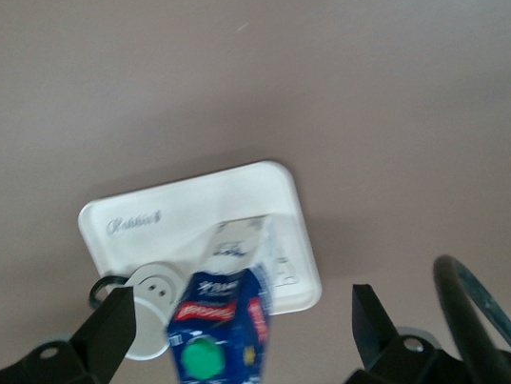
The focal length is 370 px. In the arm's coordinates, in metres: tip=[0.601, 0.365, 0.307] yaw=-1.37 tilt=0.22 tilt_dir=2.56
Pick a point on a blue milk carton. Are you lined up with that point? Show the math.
Blue milk carton: at (220, 324)
Going straight down, the gripper lands at: (295, 137)
Error right in the image ≈ -0.048 m
Error up in the image ≈ -0.120 m
Image right, in the arm's axes = (cos(yaw), sin(yaw)) = (cos(-1.37), sin(-1.37)) = (0.199, -0.980)
Image up, in the arm's axes = (-sin(yaw), cos(yaw)) = (0.980, 0.199)
Move = error right × image right + error up × image up = -0.048 × (0.199, -0.980) + (-0.120) × (0.980, 0.199) = (-0.127, 0.023) m
Target = tip + move = (0.601, 0.365) + (-0.127, 0.023) = (0.474, 0.388) m
Length of the move = √((-0.127)² + 0.023²) = 0.129 m
Lined up (within 0.02 m)? 0.129 ≥ 0.02, so no
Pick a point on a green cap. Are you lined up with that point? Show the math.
Green cap: at (203, 359)
Going straight down, the gripper lands at: (295, 137)
Error right in the image ≈ -0.060 m
Error up in the image ≈ -0.143 m
Image right, in the arm's axes = (cos(yaw), sin(yaw)) = (cos(-1.37), sin(-1.37)) = (0.199, -0.980)
Image up, in the arm's axes = (-sin(yaw), cos(yaw)) = (0.980, 0.199)
Move = error right × image right + error up × image up = -0.060 × (0.199, -0.980) + (-0.143) × (0.980, 0.199) = (-0.152, 0.030) m
Target = tip + move = (0.601, 0.365) + (-0.152, 0.030) = (0.449, 0.395) m
Length of the move = √((-0.152)² + 0.030²) = 0.155 m
Lined up (within 0.02 m)? 0.155 ≥ 0.02, so no
